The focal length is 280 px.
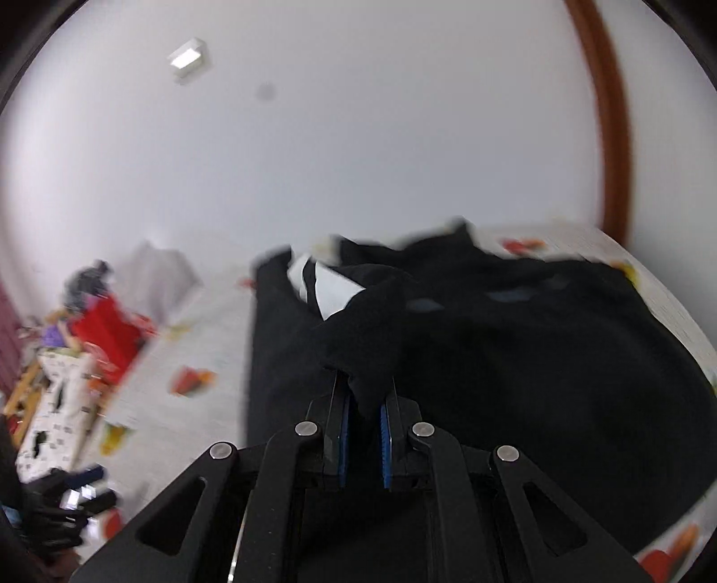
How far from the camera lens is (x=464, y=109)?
36.1 cm

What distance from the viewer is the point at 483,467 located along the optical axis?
0.06 m

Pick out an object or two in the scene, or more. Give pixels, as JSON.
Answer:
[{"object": "large black fabric garment", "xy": [515, 358]}]

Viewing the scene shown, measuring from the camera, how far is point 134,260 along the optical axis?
1.639 ft

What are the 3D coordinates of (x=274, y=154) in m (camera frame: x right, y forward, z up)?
(-0.167, 0.442, 0.279)

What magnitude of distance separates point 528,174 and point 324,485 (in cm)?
54.7

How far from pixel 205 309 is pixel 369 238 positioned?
0.36 meters

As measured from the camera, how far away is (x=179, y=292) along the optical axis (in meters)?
0.61

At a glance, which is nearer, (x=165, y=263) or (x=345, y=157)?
(x=345, y=157)

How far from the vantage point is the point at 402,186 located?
1.504ft

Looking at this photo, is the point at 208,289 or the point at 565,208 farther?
the point at 208,289

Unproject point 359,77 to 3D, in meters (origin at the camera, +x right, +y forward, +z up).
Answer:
(-0.009, 0.348, 0.381)

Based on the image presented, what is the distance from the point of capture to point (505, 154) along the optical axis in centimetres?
39.5

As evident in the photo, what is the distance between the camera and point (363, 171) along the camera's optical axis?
450mm

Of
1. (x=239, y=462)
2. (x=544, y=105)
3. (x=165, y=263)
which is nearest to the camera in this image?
(x=239, y=462)

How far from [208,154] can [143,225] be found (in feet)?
1.00

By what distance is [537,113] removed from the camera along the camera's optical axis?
0.33 meters

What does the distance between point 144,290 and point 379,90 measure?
2.232 feet
